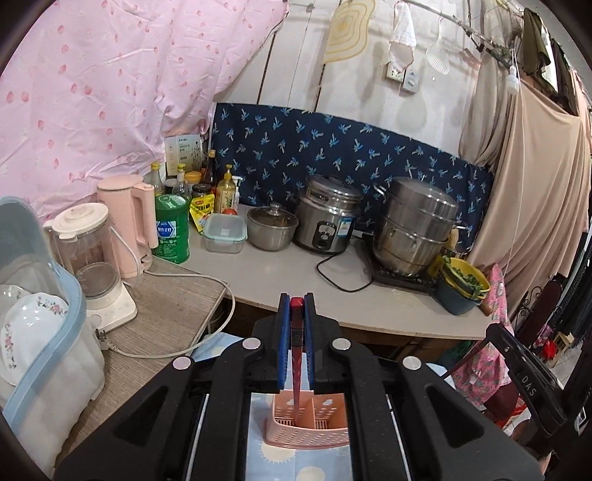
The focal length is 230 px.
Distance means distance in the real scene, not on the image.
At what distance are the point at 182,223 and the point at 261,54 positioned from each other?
93.9 cm

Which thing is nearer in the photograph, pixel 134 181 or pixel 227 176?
pixel 134 181

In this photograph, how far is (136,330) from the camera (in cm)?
35.8

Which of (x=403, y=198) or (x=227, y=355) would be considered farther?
(x=403, y=198)

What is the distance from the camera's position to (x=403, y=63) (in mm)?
634

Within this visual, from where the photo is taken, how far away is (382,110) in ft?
3.049

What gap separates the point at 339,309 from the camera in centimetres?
61.6

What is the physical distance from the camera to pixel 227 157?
1038 millimetres

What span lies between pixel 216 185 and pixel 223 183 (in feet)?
0.150

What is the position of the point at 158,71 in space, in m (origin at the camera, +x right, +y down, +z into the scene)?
(-0.440, -0.538, 0.473)

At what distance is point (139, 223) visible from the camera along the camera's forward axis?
0.445 meters

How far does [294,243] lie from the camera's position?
90.4 centimetres

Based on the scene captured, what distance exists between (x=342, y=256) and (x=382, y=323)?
356 mm

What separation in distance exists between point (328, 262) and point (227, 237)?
0.373m

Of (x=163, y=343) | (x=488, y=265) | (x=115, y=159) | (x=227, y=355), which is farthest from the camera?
(x=488, y=265)

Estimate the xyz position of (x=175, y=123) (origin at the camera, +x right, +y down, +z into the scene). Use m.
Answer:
(-0.482, -0.464, 0.728)

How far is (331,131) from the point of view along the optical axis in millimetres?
907

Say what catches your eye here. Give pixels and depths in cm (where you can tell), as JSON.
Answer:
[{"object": "pink perforated utensil caddy", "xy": [310, 439]}, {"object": "red chopstick", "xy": [296, 355]}, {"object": "covered dish box", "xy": [33, 322]}, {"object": "grey counter", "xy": [281, 281], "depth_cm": 67.7}, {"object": "blender", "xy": [92, 266]}, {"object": "pink kettle", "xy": [129, 222], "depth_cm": 42.3}]
